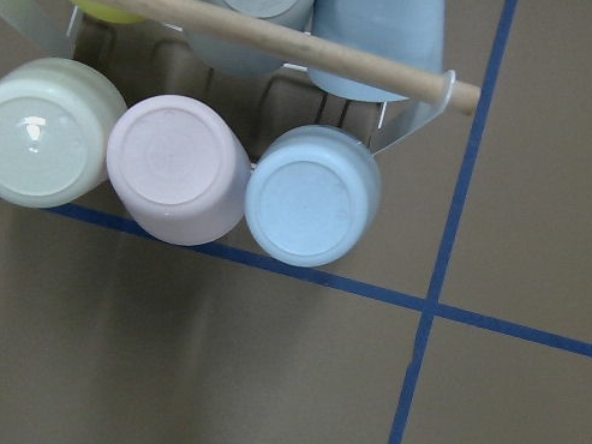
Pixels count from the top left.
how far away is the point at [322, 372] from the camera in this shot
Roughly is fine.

0.41 meters.

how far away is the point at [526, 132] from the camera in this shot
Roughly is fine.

0.42 meters.

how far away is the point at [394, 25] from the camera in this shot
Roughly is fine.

0.26 meters.

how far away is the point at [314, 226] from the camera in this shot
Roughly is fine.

0.25 meters.

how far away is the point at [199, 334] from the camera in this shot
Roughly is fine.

0.40 meters.

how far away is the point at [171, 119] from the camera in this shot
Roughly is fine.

0.24 meters.

